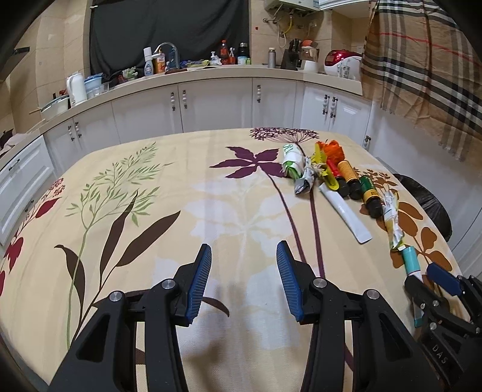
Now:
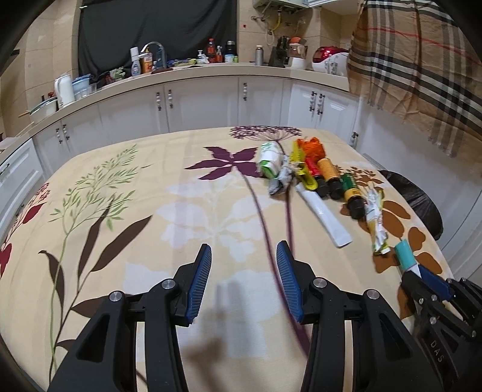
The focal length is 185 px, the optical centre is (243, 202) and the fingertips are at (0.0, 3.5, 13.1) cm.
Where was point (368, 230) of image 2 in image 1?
[386, 229]
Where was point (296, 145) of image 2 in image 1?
[318, 147]
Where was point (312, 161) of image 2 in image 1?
[333, 163]
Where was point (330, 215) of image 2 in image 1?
[351, 214]
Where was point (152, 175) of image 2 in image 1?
[175, 172]
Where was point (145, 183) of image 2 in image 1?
[168, 180]
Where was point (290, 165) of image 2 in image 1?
[312, 166]
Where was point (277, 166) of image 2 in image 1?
[301, 167]
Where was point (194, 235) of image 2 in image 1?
[225, 231]
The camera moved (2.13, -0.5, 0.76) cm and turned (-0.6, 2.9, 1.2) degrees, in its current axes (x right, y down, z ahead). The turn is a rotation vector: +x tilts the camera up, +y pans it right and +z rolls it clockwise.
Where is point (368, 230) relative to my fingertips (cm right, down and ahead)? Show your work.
In image 1: (386, 229)
Lens distortion: too large to triangulate
Depth by eye ≈ 17.8 cm
Right of the camera ≈ 14.6 cm
Down from the camera ≈ 3.3 cm
Offset = (right, down, depth) - fingertips = (14.6, 3.3, 17.8) - (0.0, 3.5, 13.1) = (14.6, -0.2, 4.7) cm
If I closed now, would that point be between the fingertips? no
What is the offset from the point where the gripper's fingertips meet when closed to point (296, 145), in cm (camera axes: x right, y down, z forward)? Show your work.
In image 1: (318, 147)
Lens distortion: too large to triangulate
Depth by eye ≈ 24.4 cm
Right of the camera ≈ 7.4 cm
Down from the camera ≈ -8.0 cm
Offset = (right, down, depth) - fingertips = (7.4, -8.0, 24.4) - (0.0, 3.5, 13.1) = (7.4, -11.5, 11.3) cm
If I closed now, would that point be between the fingertips? no
